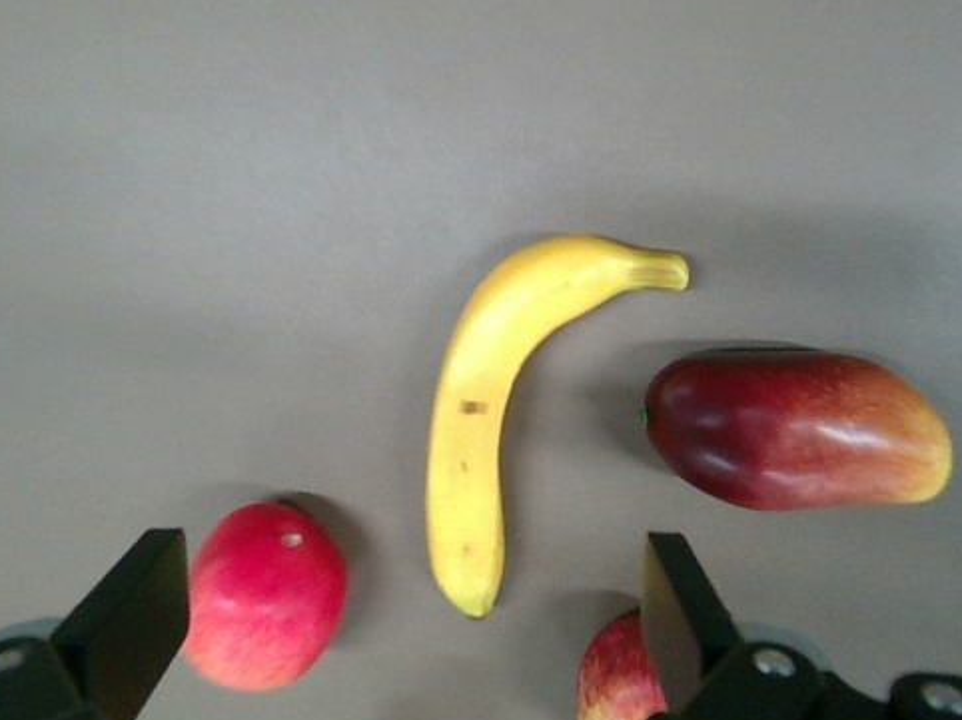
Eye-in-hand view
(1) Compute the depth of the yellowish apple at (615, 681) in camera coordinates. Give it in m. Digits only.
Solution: 0.318
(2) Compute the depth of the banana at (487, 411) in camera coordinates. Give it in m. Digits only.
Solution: 0.335
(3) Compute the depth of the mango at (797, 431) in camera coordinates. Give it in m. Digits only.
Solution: 0.297
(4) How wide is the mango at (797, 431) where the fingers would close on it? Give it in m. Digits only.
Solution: 0.064
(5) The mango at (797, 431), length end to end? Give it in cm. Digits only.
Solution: 11.7
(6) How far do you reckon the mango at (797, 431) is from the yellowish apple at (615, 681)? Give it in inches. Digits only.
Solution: 5.0
